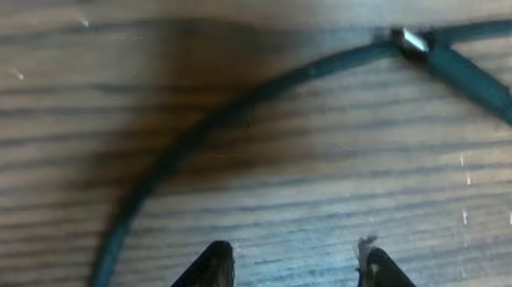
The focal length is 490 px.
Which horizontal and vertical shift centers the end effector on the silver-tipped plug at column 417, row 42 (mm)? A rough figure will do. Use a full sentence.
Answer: Move 28 mm right and 33 mm up to align with the silver-tipped plug at column 417, row 42.
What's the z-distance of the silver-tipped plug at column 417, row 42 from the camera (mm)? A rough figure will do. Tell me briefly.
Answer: Close to 117 mm.
